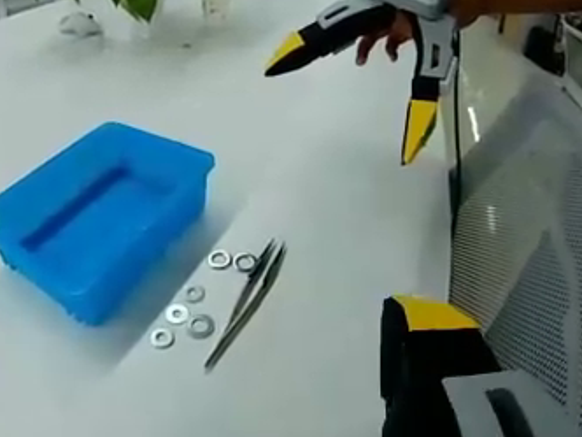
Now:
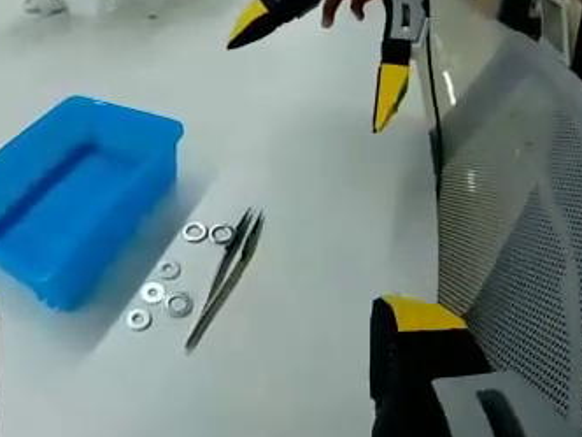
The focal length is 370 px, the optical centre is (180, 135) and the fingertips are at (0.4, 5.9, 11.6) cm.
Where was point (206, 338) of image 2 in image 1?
[226, 358]
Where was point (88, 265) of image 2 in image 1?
[117, 284]
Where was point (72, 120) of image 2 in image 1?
[107, 144]
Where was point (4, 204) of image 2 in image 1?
[38, 219]
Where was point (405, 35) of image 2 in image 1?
[435, 73]
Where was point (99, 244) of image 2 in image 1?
[127, 265]
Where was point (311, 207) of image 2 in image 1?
[333, 239]
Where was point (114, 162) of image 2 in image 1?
[145, 187]
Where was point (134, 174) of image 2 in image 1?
[164, 200]
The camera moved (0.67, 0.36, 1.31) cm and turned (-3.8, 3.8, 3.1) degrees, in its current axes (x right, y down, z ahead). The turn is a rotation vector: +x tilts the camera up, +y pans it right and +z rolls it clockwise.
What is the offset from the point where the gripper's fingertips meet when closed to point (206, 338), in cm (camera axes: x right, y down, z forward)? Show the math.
Same point in image 1: (226, 358)
Lens distortion: too large to triangulate
Depth by eye ≈ 20.1 cm
Right of the camera ≈ 1.6 cm
Down from the camera ≈ 12.3 cm
Offset = (right, down, depth) - fingertips = (1.6, 12.3, 20.1) - (0.4, 5.9, 11.6) = (1.2, 6.4, 8.5) cm
Between the fingers? no
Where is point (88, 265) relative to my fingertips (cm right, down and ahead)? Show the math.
Same point in image 1: (117, 284)
Lens distortion: too large to triangulate
Depth by eye ≈ 22.0 cm
Right of the camera ≈ -5.8 cm
Down from the camera ≈ 8.3 cm
Offset = (right, down, depth) - fingertips = (-5.8, 8.3, 22.0) - (0.4, 5.9, 11.6) = (-6.2, 2.4, 10.4) cm
Between the fingers? no
